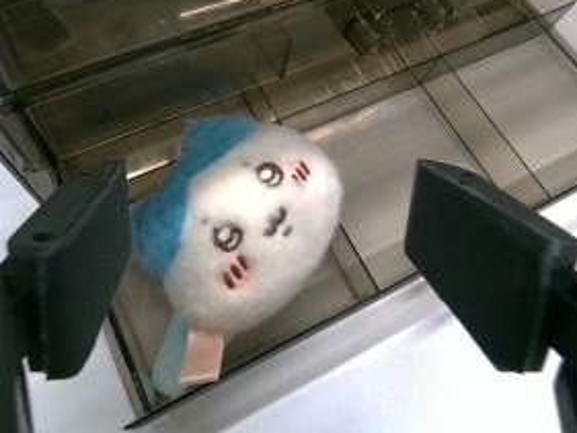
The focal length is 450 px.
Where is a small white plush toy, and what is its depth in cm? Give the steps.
Pixel: (245, 218)
Endpoints: (138, 201), (288, 302)
Size in the image = √((288 - 138)² + (302 - 201)²) = 181 px
Physical size ≈ 4.8 cm
Depth = focal length · physical size / size in the image = 450 · 4.8 / 181 = 11.9 cm
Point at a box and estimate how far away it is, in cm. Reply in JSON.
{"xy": [458, 95], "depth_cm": 18.5}
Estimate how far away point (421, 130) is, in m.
0.178
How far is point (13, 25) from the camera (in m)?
0.081
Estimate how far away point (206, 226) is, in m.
0.117
